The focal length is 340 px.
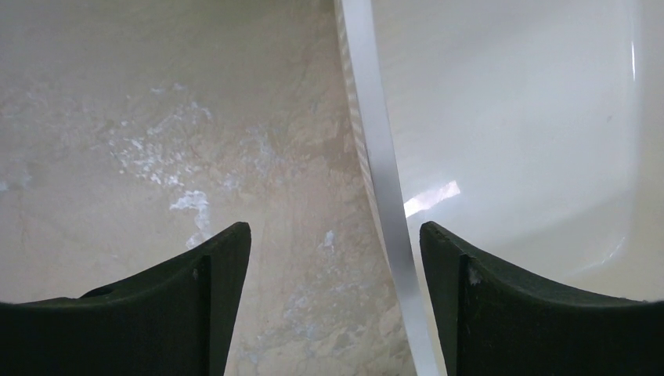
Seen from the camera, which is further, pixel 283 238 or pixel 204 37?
pixel 283 238

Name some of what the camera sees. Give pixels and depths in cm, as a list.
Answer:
- tub [376, 156]: 12.9 cm

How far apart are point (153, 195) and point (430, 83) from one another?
256mm

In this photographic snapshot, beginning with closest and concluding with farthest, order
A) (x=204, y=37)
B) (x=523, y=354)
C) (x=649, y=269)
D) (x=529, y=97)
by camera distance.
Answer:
(x=523, y=354) → (x=204, y=37) → (x=529, y=97) → (x=649, y=269)

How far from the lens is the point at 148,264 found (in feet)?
1.002

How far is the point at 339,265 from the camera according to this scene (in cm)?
32.0

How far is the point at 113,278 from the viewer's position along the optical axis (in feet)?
1.002

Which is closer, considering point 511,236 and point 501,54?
point 501,54

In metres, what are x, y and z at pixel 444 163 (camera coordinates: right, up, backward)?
(0.095, 0.026, -0.304)

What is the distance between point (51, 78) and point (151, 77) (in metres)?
0.076

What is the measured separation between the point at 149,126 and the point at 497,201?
1.030 feet

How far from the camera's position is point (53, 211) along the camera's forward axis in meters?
0.286

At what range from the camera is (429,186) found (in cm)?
30.8

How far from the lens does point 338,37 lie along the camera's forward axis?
0.270 metres

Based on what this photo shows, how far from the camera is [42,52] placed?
0.838 feet

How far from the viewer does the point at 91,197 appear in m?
0.286

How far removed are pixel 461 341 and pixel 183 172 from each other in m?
0.259

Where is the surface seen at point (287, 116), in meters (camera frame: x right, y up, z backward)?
(-0.042, 0.064, -0.282)
